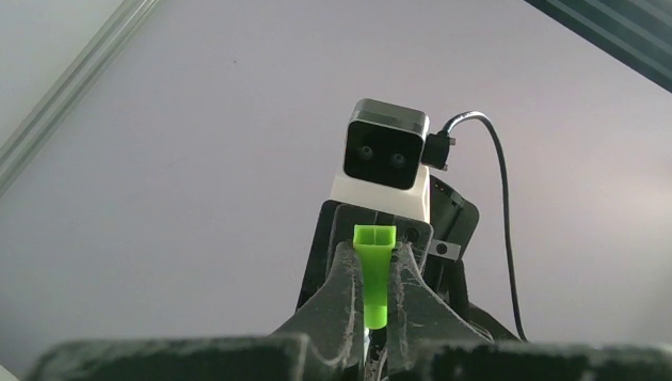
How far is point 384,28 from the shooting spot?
77.3cm

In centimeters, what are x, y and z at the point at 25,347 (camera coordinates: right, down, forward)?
(-47.3, 24.1, 74.5)

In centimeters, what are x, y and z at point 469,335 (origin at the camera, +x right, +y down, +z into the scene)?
(2.3, 2.5, 7.6)

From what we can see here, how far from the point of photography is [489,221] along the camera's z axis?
69.5 centimetres

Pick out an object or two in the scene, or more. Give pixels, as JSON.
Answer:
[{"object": "green cap", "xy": [373, 269]}]

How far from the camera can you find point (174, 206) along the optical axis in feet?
2.503

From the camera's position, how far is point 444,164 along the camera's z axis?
249 millimetres

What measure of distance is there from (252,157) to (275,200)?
0.081 meters

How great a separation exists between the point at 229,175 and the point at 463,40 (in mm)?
446

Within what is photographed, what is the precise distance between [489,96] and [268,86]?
365 mm

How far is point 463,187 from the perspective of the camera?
709 mm

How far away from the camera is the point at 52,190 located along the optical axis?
78.8 cm

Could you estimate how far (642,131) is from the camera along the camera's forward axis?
0.690 meters

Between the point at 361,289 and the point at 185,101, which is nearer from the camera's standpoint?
the point at 361,289

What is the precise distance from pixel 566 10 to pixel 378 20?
1.441 m

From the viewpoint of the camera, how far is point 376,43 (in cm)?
77.1

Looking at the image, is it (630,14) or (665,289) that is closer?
(665,289)
